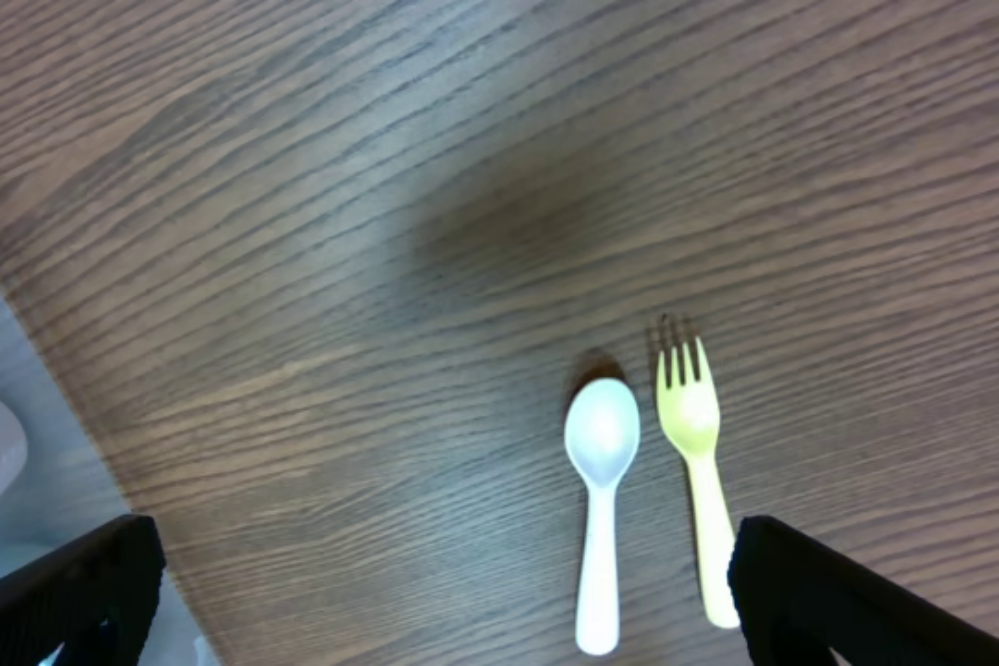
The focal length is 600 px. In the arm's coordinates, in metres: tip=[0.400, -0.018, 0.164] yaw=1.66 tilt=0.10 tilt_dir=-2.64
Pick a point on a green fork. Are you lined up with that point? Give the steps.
Green fork: pixel (687, 396)
Going straight down, the gripper lands at: (455, 279)
Offset right in the picture: about 0.101 m
Offset up in the picture: about -0.048 m
Picture right, in the arm's axes = (cos(yaw), sin(yaw)) = (cos(1.66), sin(1.66)) = (-0.089, 0.996)
Picture up, in the arm's axes = (-sin(yaw), cos(yaw)) = (-0.996, -0.089)
Move = offset right * picture right + offset up * picture up = 0.101 * (-0.089, 0.996) + (-0.048) * (-0.996, -0.089) = (0.039, 0.105) m
New position = tip + move = (0.400, -0.018) + (0.039, 0.105) = (0.439, 0.087) m
Length of the move = sqrt(0.039^2 + 0.105^2) = 0.112 m
Lined up (within 0.02 m)? 0.112 >= 0.02, so no
